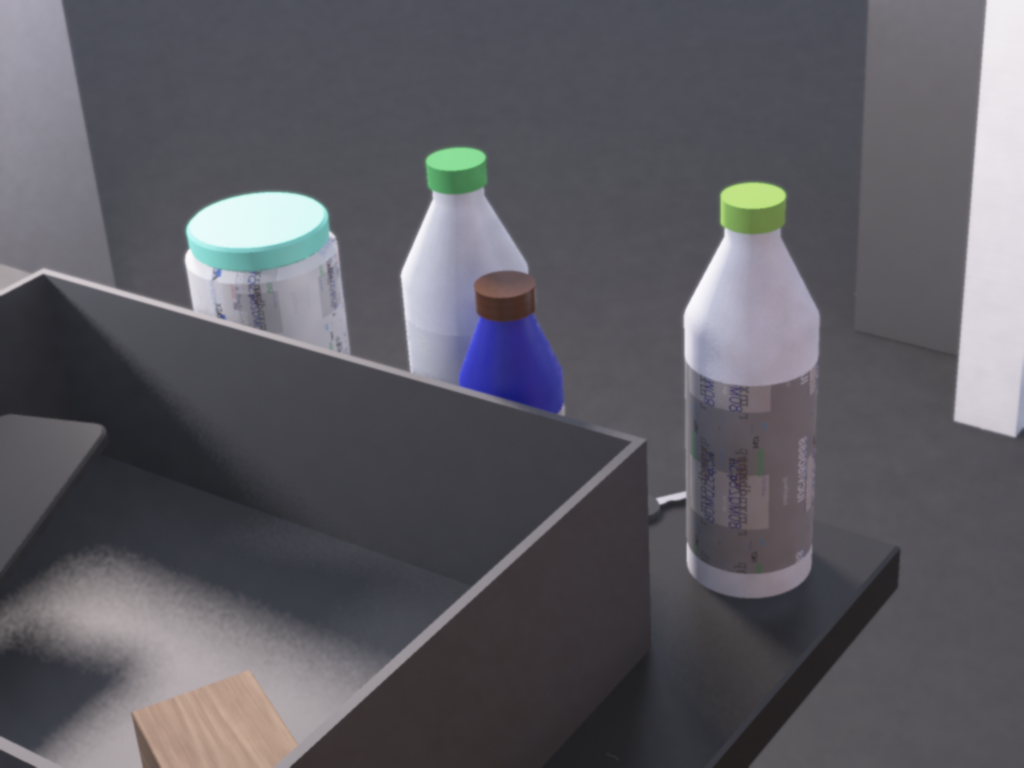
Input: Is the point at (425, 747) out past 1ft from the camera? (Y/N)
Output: Y
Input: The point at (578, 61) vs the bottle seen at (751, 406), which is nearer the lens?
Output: bottle seen at (751, 406)
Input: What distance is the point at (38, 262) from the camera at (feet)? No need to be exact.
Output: 9
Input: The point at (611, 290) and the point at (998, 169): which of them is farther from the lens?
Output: point at (611, 290)
